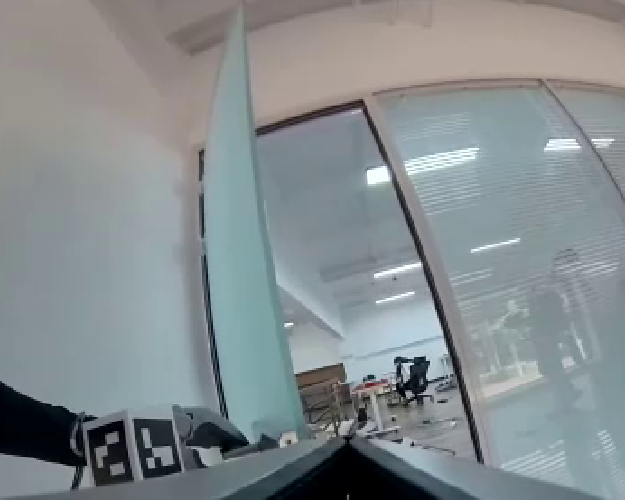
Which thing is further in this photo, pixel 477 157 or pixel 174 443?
pixel 477 157

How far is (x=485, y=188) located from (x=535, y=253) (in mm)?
341

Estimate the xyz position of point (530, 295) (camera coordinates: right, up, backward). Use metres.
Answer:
(0.808, -0.141, -0.816)

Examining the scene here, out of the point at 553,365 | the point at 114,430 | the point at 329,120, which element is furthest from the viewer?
the point at 329,120

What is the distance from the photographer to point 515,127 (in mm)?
1112

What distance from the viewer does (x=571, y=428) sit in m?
0.587

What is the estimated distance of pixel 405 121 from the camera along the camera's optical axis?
4.019 ft

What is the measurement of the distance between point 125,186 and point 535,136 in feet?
5.813

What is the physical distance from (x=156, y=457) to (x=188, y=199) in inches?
49.69

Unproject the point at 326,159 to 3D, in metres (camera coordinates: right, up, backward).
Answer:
(0.068, 0.503, -1.516)

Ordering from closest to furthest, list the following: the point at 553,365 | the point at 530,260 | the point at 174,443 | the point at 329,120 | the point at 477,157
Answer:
the point at 174,443 → the point at 553,365 → the point at 530,260 → the point at 477,157 → the point at 329,120

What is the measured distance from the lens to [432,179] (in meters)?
1.076

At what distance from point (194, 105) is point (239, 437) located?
181.8 cm

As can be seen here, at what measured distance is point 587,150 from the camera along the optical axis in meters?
0.993

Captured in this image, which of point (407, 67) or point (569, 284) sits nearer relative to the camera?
point (569, 284)

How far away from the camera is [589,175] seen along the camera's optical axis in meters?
0.941

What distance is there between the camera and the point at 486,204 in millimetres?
985

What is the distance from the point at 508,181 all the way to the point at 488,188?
0.371 feet

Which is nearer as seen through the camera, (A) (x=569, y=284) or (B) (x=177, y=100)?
(A) (x=569, y=284)

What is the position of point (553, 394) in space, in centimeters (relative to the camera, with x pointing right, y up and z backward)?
(86.5, -49.1, -65.9)

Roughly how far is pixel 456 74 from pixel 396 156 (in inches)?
28.15

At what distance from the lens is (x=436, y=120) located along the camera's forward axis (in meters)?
1.199

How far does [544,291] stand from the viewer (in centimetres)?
80.7
